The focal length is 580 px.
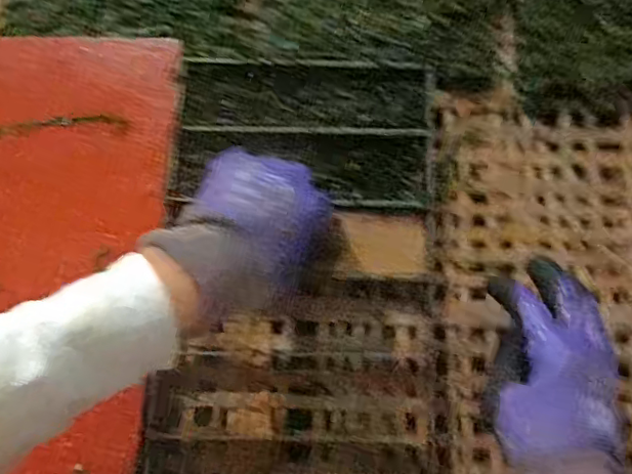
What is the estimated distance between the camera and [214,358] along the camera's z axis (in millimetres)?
428

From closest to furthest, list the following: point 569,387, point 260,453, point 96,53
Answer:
point 569,387 < point 260,453 < point 96,53

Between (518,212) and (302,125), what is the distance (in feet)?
0.63

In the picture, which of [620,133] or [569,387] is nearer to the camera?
[569,387]

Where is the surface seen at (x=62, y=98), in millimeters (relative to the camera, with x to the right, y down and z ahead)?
(-202, -110, 465)

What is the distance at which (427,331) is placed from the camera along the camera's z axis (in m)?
0.45

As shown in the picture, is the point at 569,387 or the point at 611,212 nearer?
the point at 569,387

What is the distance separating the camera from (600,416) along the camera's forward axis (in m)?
0.33

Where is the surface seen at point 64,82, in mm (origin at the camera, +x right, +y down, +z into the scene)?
(-204, -124, 470)

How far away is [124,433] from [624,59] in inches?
19.90

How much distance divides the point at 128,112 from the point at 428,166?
24.1 cm

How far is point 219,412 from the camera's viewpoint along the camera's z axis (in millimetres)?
421

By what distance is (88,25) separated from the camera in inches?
19.32

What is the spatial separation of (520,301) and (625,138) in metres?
0.22

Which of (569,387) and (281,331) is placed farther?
(281,331)

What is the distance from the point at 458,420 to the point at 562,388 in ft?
0.39

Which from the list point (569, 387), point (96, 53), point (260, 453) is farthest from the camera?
point (96, 53)

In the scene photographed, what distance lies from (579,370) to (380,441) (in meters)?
0.16

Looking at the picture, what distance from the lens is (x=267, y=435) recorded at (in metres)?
0.42

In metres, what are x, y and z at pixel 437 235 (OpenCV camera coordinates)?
(0.099, 0.000, 0.471)

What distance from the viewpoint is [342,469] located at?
419 mm

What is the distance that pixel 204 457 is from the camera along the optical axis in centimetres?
41.1

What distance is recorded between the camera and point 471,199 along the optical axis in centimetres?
48.4
